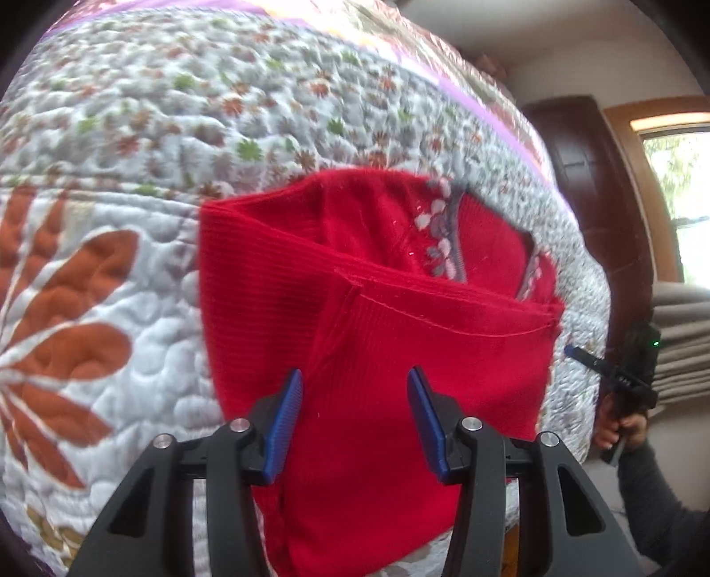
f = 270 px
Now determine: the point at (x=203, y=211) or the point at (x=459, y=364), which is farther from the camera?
the point at (x=459, y=364)
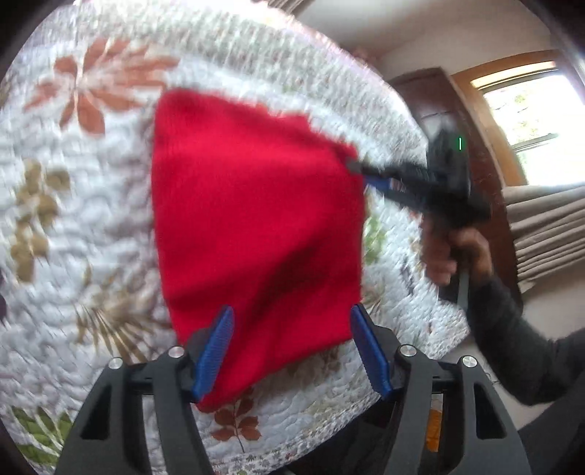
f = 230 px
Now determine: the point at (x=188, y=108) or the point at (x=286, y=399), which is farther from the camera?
the point at (x=286, y=399)
